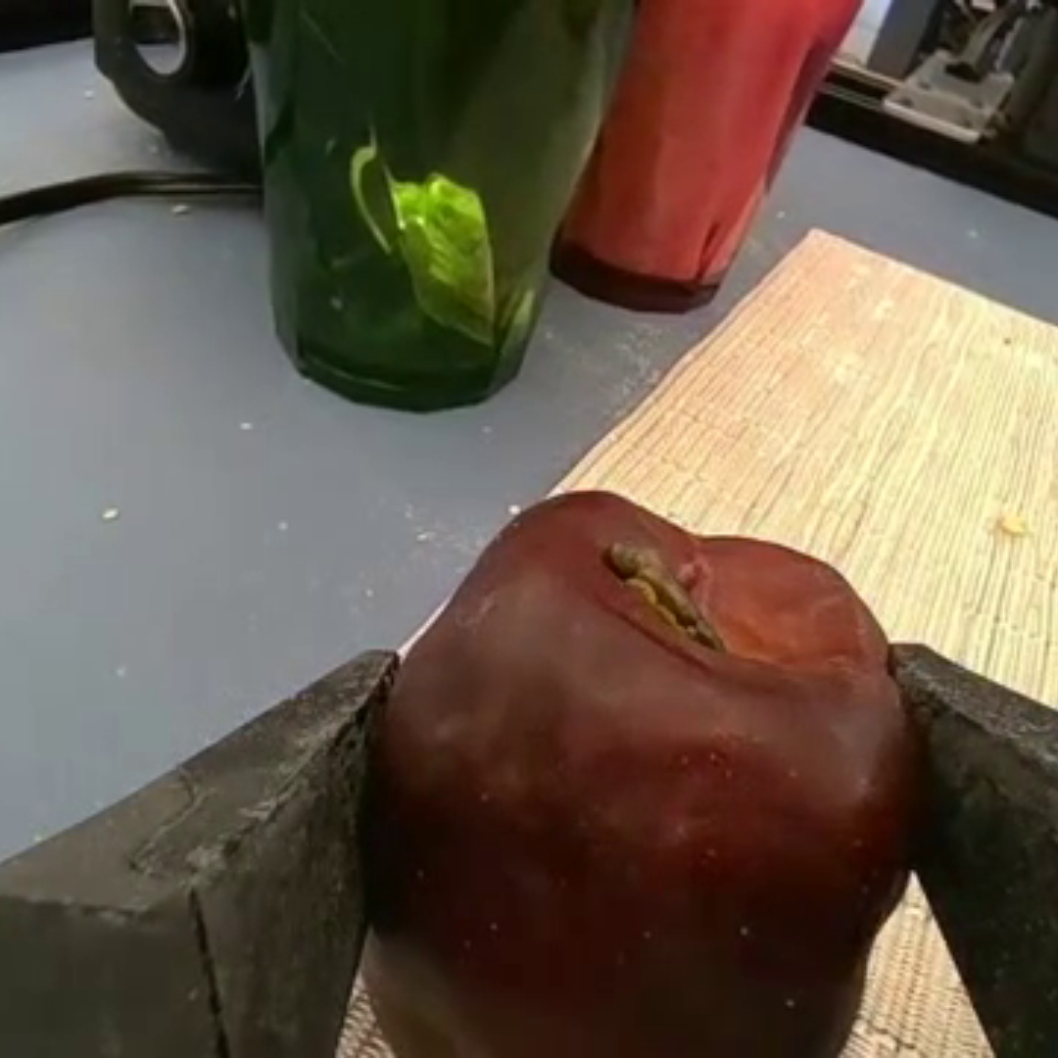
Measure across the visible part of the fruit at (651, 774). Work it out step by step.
Real span ~ 5.0 cm
Opposite edges: (368, 774), (915, 774)
Apparent span = 915 - 368 = 547 px
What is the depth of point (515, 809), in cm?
8.2
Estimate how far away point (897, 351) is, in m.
0.312
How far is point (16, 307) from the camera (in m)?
0.233
